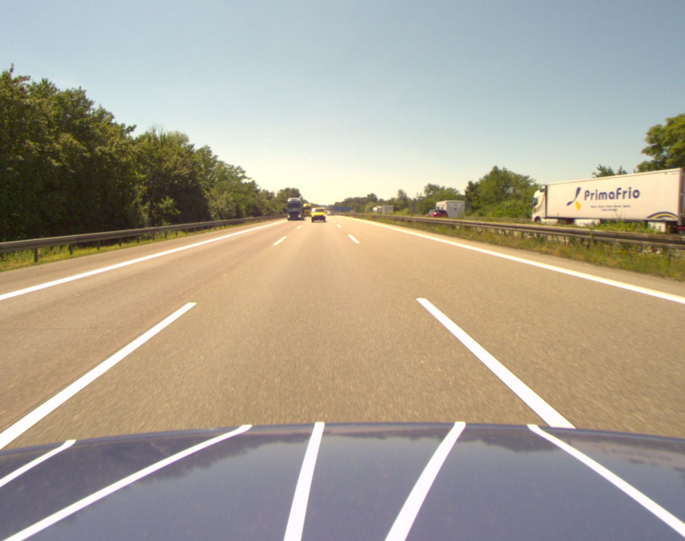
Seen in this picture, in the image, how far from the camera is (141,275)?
1095 centimetres

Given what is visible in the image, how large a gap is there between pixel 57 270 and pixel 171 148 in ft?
102

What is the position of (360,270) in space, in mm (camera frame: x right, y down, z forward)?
(409, -59, 11334)

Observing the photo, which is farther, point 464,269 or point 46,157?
point 46,157

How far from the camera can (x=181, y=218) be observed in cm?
3563

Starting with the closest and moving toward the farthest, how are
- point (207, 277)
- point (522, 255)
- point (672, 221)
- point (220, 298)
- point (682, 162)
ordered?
point (220, 298), point (207, 277), point (522, 255), point (672, 221), point (682, 162)

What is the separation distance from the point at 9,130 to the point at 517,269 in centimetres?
2495

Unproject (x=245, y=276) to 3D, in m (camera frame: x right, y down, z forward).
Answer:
(-2.52, 0.11, 10.50)

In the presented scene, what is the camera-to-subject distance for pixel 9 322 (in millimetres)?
6338

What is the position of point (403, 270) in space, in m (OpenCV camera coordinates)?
(1.54, -0.06, 11.12)

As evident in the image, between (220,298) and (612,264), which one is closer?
(220,298)

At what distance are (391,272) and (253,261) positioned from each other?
487 cm

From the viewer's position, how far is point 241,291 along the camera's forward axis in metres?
8.62

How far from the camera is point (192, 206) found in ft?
127

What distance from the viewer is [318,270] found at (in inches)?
452

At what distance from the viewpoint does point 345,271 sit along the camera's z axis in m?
11.2

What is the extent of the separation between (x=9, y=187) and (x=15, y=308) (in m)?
16.5

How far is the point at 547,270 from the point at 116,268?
12.1m

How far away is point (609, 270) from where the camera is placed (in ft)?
35.3

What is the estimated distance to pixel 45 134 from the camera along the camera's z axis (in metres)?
18.8

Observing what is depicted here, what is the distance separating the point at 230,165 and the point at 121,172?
1822 inches

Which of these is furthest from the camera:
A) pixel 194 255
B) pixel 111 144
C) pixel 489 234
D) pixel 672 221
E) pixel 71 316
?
pixel 672 221
